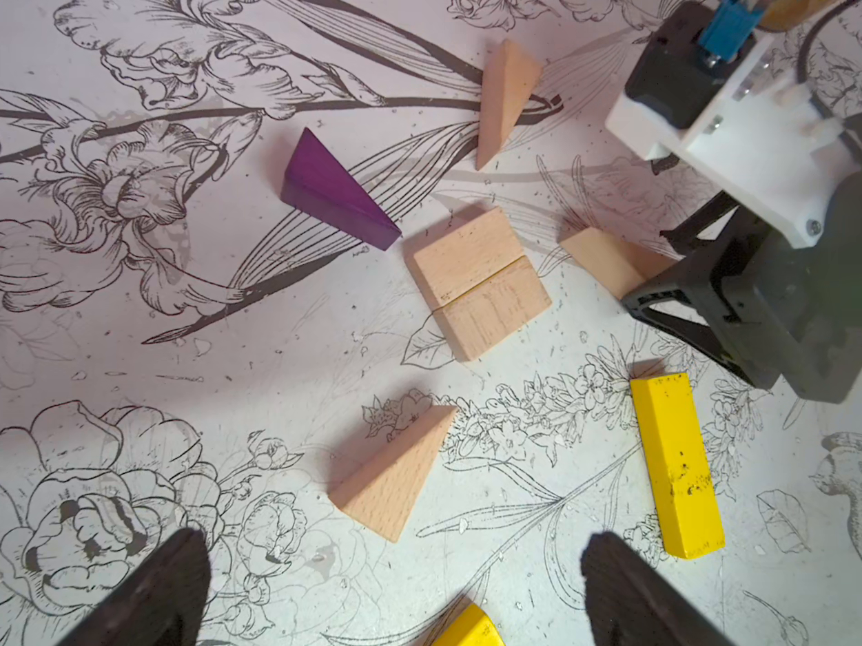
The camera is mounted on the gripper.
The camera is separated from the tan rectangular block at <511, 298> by 9.7 in.
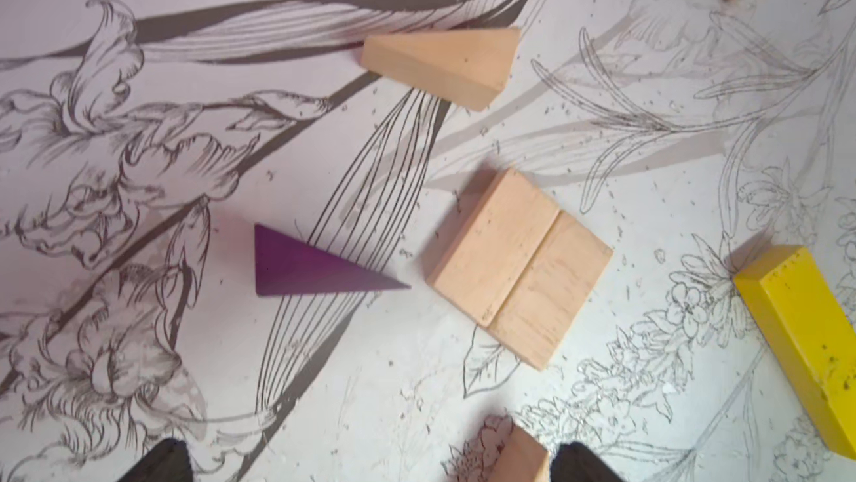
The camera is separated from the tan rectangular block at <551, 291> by 7.5 in.
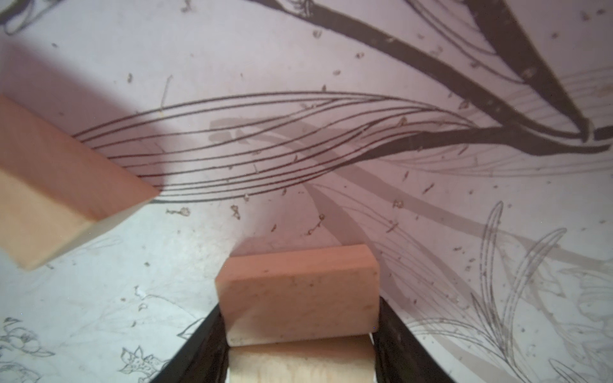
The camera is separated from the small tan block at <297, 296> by 3.1 in.
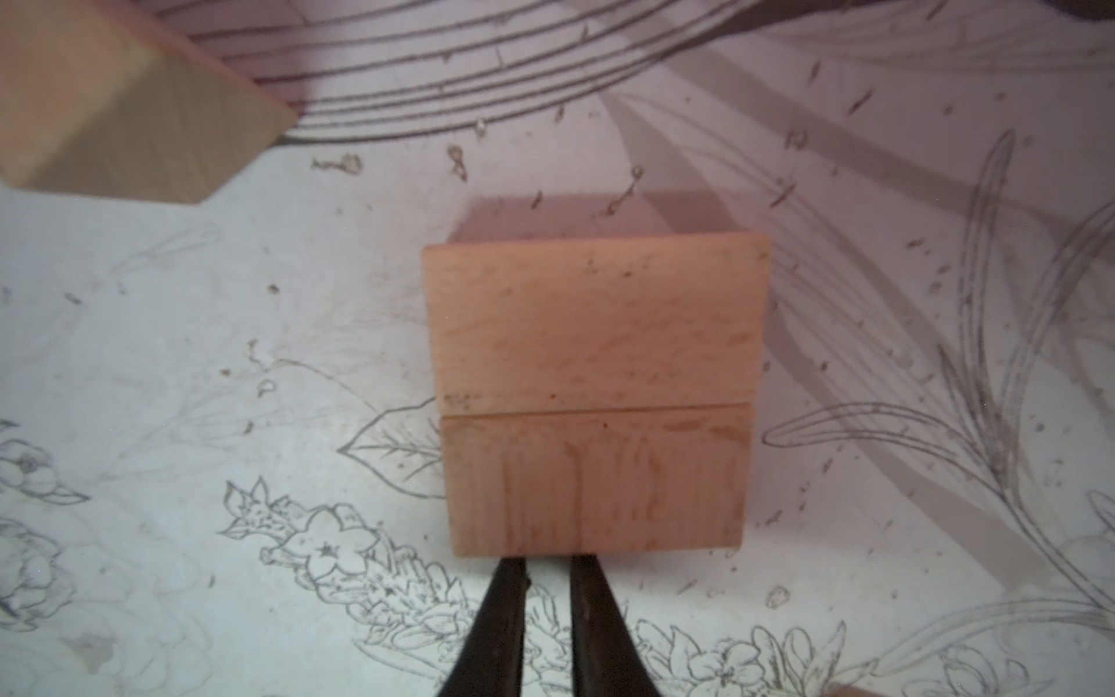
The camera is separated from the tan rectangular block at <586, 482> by 3.0 in.
